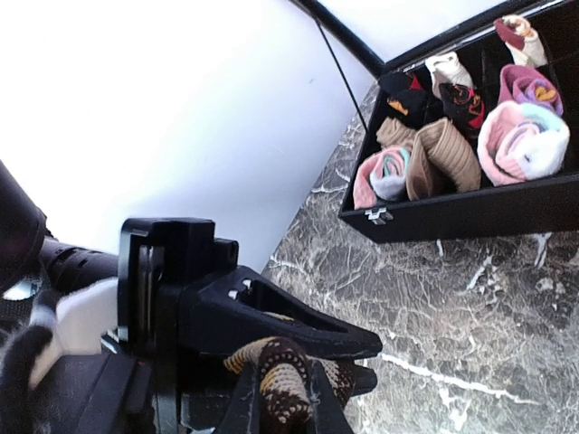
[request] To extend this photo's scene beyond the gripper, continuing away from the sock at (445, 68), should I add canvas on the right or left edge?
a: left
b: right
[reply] a
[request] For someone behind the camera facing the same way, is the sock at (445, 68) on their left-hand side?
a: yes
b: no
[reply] b
